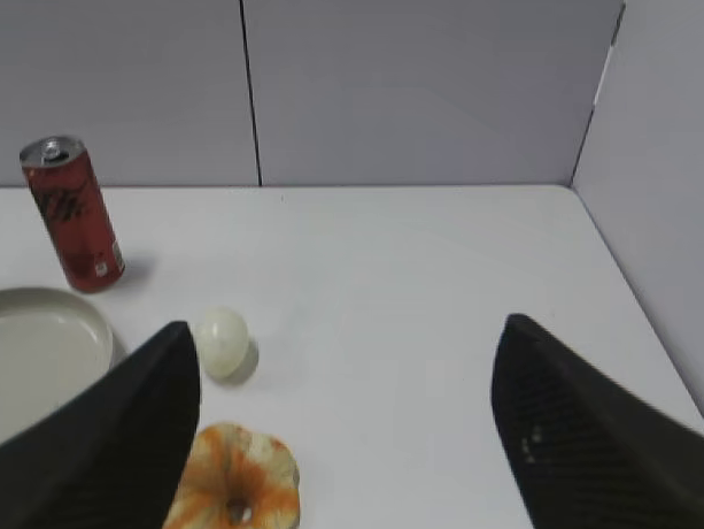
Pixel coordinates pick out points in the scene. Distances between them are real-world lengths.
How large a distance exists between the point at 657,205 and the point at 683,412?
7.77 inches

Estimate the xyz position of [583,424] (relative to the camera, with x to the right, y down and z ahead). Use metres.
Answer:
(0.034, 0.024, 0.084)

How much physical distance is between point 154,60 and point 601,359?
21.69 inches

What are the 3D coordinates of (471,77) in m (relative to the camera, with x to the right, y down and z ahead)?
(0.136, -0.213, 0.638)

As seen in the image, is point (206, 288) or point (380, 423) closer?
point (380, 423)

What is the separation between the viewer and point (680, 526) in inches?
2.40

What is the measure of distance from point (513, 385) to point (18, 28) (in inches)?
27.03

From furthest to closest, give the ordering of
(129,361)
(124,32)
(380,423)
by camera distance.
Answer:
1. (124,32)
2. (380,423)
3. (129,361)

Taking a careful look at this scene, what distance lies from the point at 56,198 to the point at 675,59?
57.1cm

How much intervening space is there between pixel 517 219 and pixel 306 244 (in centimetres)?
24.8

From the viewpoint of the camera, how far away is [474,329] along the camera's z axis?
0.530 meters

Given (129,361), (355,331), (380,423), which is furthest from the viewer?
(355,331)

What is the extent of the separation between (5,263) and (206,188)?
24.0cm

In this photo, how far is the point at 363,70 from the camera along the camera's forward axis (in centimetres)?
63.3

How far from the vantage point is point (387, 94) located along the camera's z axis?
0.652 metres

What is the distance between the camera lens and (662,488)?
0.213ft

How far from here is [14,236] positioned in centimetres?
66.6

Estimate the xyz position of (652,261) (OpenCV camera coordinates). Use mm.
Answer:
(294, -3, 554)

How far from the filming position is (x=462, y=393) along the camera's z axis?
1.563 ft

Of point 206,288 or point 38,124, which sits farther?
point 38,124

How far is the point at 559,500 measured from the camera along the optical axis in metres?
0.093

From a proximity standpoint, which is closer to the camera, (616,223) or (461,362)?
(461,362)

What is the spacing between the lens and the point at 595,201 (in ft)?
2.184
